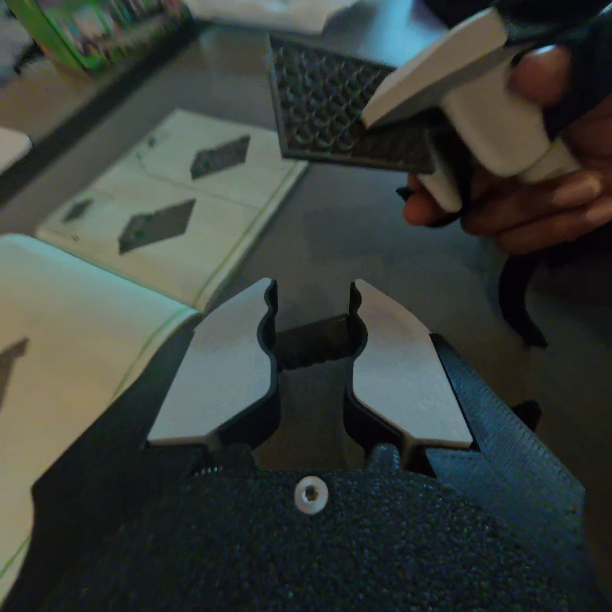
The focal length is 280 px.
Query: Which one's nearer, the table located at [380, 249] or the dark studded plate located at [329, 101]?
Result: dark studded plate
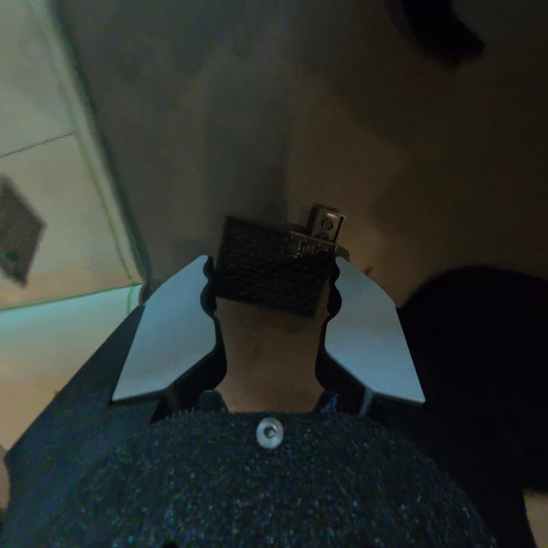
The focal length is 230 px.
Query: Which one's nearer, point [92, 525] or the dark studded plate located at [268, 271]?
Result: point [92, 525]
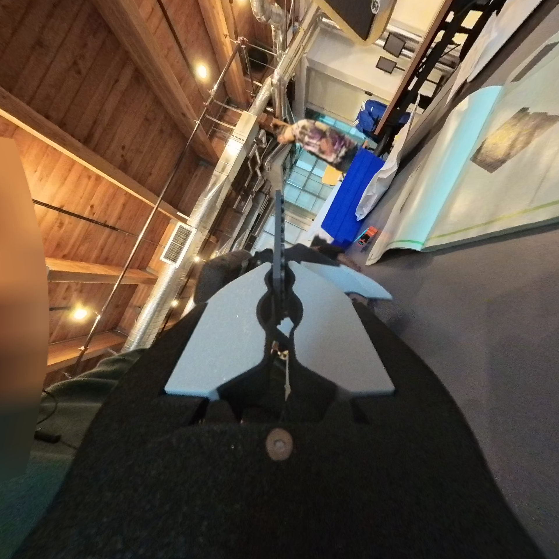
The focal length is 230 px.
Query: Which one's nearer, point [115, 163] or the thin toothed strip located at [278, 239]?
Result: thin toothed strip located at [278, 239]
